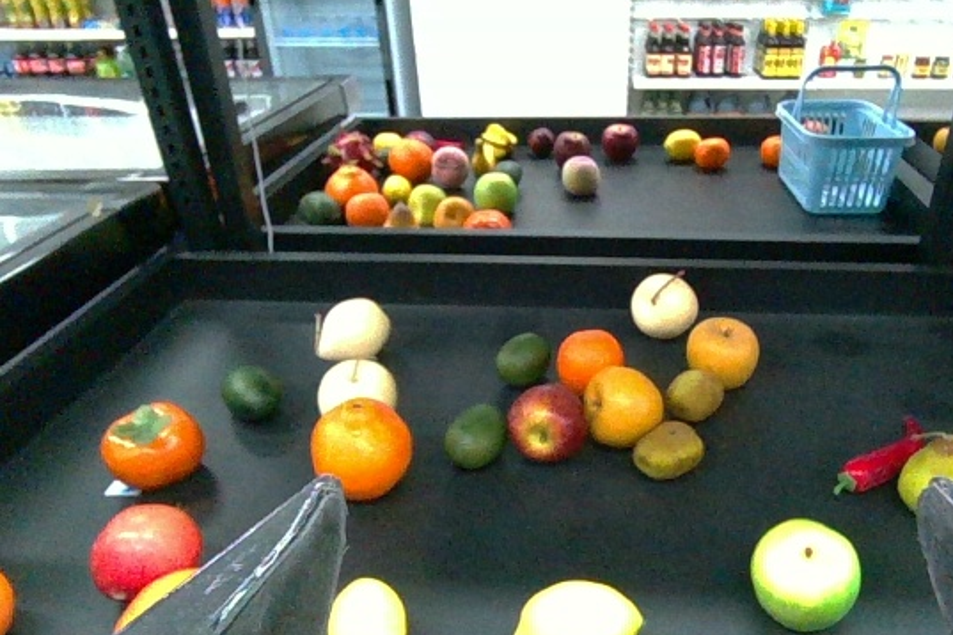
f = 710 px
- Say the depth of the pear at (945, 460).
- 0.627 meters.
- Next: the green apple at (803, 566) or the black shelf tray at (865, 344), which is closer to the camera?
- The green apple.
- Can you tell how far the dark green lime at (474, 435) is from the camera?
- 0.707 meters.
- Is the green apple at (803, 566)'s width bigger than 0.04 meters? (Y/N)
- Y.
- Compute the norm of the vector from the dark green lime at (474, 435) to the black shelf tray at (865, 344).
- 0.536 meters.
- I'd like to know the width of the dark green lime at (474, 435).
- 0.059 meters.
